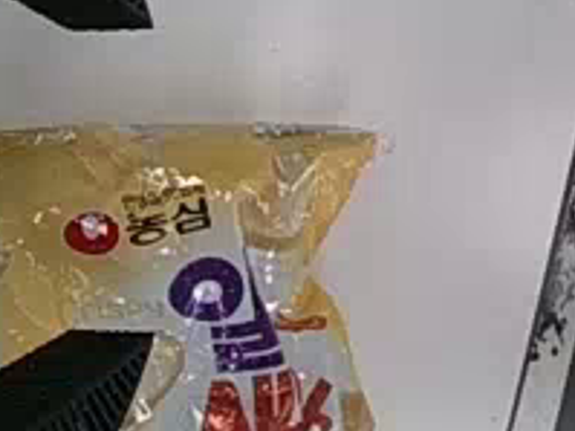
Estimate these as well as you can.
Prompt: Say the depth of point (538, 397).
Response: 243.3cm.

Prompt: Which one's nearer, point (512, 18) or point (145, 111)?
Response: Pretty sure it's point (145, 111).

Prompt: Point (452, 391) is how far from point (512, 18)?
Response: ~32.5cm

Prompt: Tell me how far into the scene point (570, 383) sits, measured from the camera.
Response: I'd estimate 263.3cm.

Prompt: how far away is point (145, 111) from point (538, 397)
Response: Straight line: 249.9cm.

